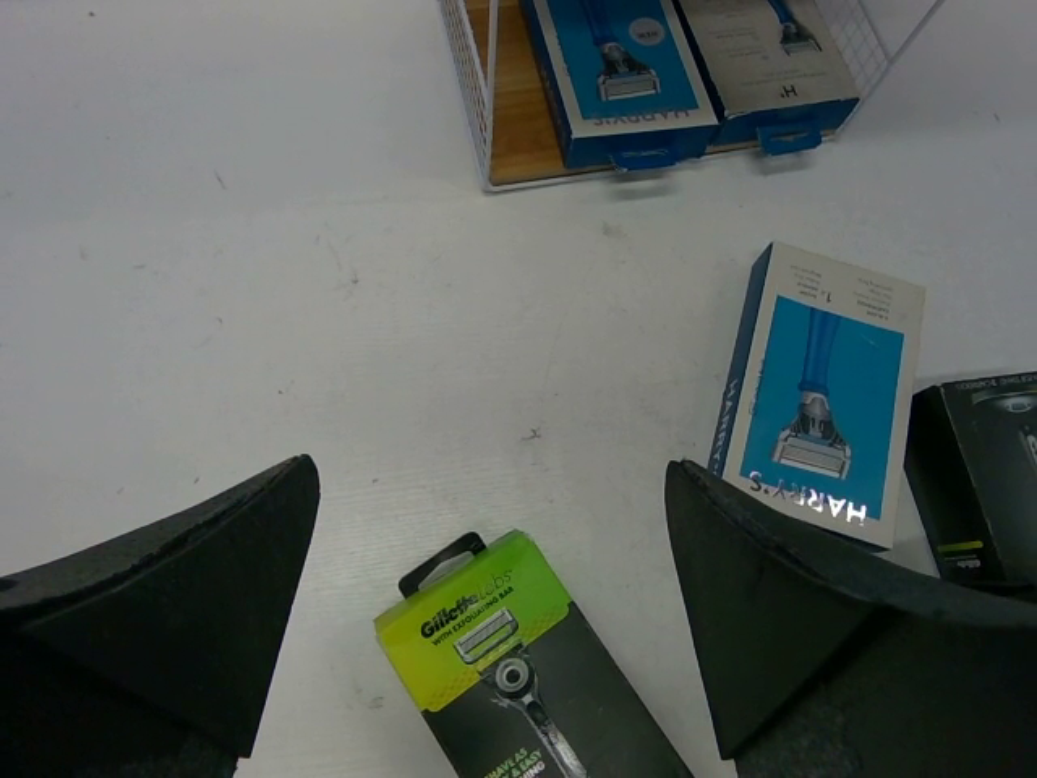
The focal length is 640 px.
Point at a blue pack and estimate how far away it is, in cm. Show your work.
Pixel: (627, 98)
Edge pixels: (548, 95), (693, 57)
Apparent span = sqrt((693 - 548)^2 + (95 - 57)^2) = 150 px
True span ≈ 11.7 cm
Distance = focal length * true span / apparent span = 640 * 11.7 / 150 = 49.9 cm
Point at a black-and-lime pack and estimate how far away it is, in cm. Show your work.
Pixel: (520, 692)
Edge pixels: (442, 747), (599, 641)
Apparent span = sqrt((599 - 442)^2 + (747 - 641)^2) = 189 px
True span ≈ 9.5 cm
Distance = focal length * true span / apparent span = 640 * 9.5 / 189 = 32.2 cm
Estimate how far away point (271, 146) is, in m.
0.487
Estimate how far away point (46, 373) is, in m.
0.418
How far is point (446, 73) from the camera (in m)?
0.521
